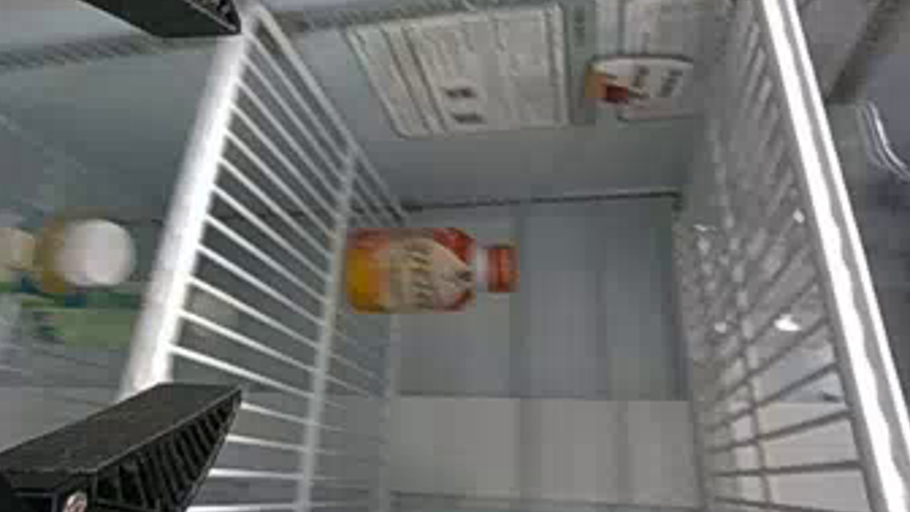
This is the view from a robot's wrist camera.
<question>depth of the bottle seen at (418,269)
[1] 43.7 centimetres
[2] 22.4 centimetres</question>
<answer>[1] 43.7 centimetres</answer>
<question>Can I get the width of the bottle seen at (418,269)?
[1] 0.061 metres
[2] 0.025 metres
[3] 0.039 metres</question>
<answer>[1] 0.061 metres</answer>
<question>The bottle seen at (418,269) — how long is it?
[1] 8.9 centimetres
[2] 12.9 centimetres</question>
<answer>[2] 12.9 centimetres</answer>
